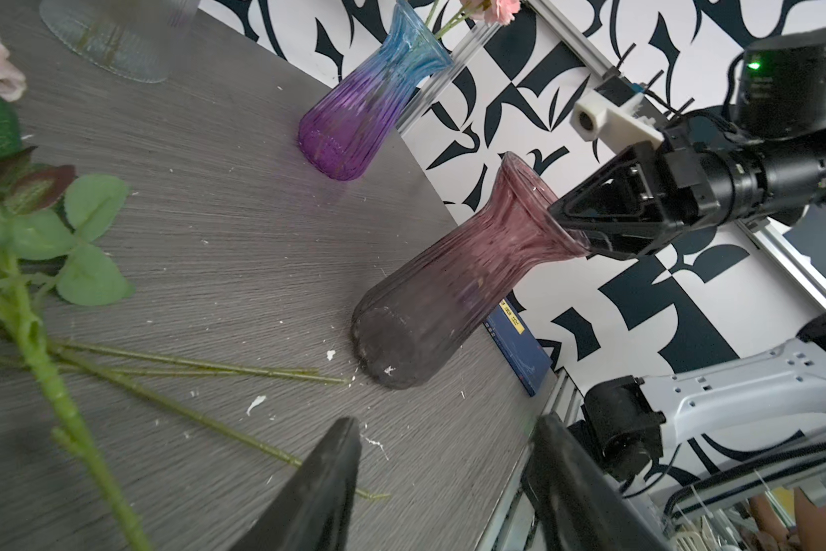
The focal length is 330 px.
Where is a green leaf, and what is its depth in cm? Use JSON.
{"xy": [93, 284], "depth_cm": 19.3}
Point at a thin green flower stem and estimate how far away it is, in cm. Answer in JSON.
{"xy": [69, 355], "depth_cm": 16.7}
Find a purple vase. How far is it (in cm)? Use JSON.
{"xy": [342, 130], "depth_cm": 44.4}
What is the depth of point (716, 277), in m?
0.638
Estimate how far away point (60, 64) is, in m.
0.263
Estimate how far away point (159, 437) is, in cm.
17.7
